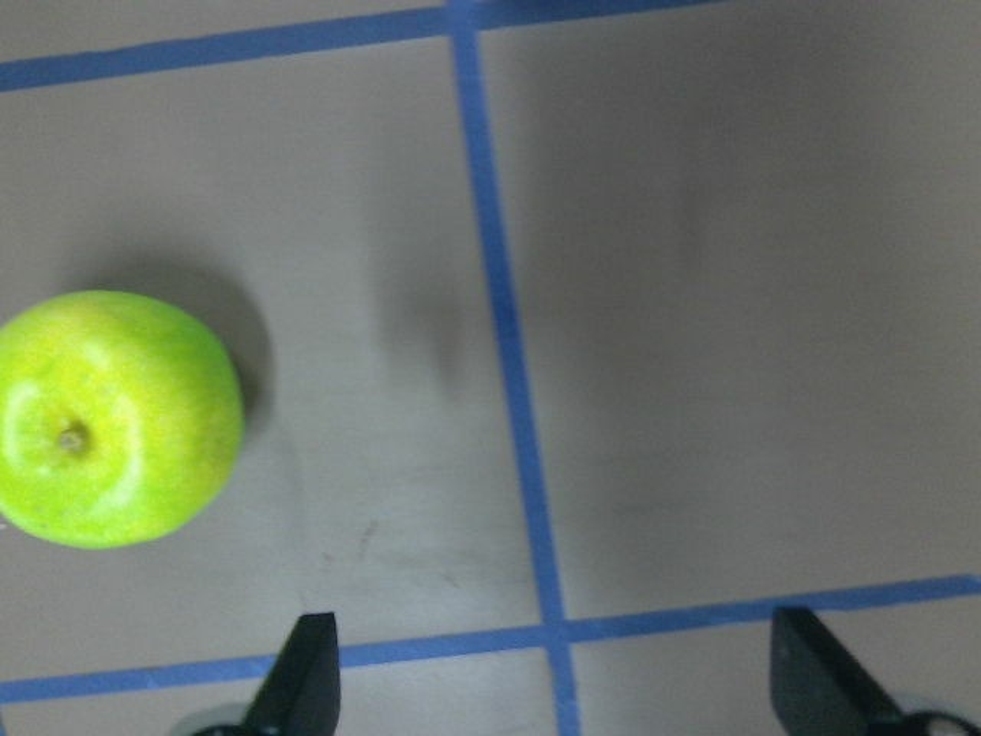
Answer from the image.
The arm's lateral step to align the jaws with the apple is 12.6cm left.
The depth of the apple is 21.4cm.
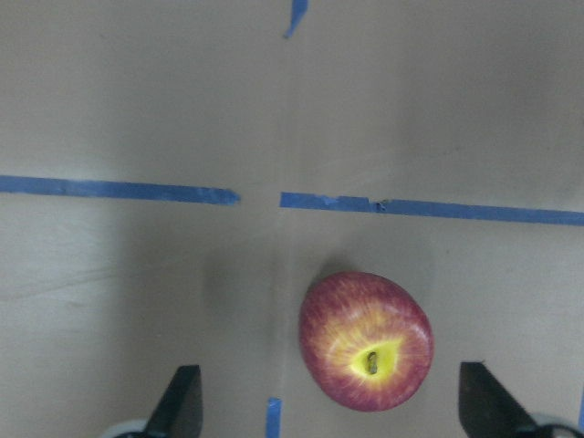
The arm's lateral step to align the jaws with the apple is 2.5cm right.
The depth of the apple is 22.6cm.
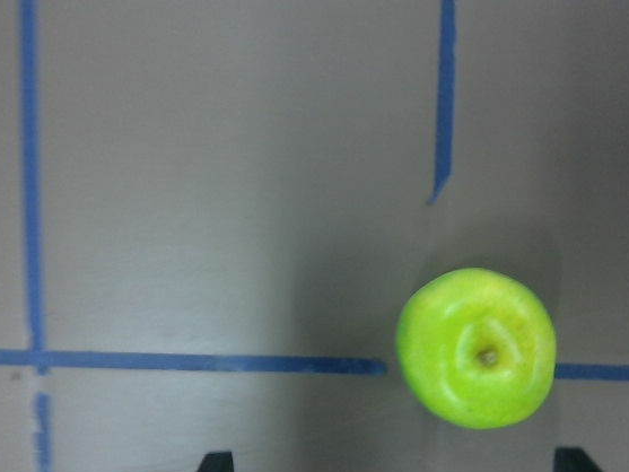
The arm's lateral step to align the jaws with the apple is 5.1cm right.
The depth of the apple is 26.5cm.
